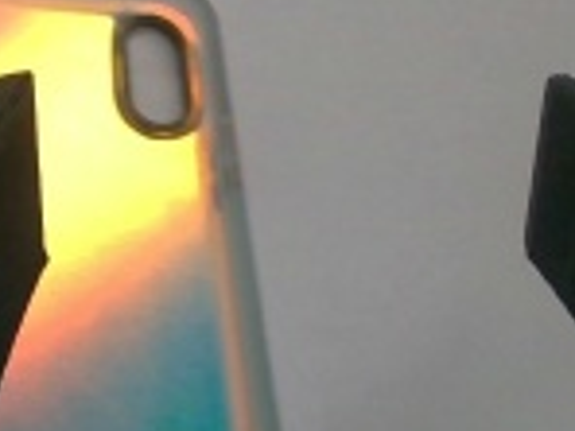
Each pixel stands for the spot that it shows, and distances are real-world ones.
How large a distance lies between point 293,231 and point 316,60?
0.049 metres

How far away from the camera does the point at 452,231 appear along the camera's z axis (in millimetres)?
209

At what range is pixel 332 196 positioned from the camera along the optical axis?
0.196 meters

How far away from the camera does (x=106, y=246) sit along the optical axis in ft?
0.546

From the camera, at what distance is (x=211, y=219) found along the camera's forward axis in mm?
180

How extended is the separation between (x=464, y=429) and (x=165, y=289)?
0.071m

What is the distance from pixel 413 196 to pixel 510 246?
0.028m

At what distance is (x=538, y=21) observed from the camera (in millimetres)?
257

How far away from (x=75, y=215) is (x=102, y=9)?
52 millimetres

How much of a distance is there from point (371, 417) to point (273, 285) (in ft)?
0.107

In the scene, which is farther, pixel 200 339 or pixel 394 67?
pixel 394 67

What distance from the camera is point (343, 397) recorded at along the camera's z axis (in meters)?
0.177

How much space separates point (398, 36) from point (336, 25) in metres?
0.019

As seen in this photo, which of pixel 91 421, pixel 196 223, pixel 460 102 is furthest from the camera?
pixel 460 102

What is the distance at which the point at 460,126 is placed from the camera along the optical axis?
22.4 centimetres

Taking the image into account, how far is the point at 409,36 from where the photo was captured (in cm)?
23.0

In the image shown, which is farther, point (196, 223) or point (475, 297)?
point (475, 297)

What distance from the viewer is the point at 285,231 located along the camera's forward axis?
7.38 inches

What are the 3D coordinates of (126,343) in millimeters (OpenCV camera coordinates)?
(-31, 24, 161)

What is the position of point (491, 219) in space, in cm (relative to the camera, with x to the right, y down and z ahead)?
(5.0, 0.0, 21.5)

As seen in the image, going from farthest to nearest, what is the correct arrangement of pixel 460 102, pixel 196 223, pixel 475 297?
pixel 460 102 → pixel 475 297 → pixel 196 223

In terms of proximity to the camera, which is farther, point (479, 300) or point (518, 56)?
point (518, 56)

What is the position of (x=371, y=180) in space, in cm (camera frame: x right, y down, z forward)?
(1.9, -0.9, 20.4)
